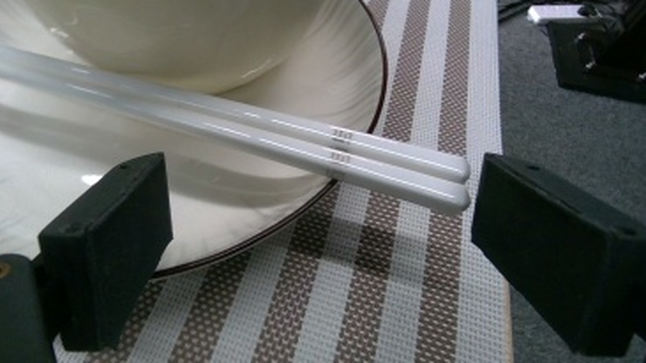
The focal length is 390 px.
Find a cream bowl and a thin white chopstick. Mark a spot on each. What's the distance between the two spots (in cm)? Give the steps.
Cream bowl: at (182, 27), depth ≈ 10.3 cm
Thin white chopstick: at (71, 80), depth ≈ 12.5 cm
Offset in the image plane ≈ 4.3 cm
Depth offset = 12.5 - 10.3 = 2.2 cm
Distance = √(offset in the image plane² + depth offset²) = √(4.3² + 2.2²) = 4.8 cm
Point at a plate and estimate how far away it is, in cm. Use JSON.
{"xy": [16, 147], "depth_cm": 14.2}
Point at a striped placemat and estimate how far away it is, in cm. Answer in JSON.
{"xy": [369, 286], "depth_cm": 12.3}
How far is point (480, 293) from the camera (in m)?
0.123
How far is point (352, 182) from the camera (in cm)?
10.8
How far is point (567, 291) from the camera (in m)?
0.068
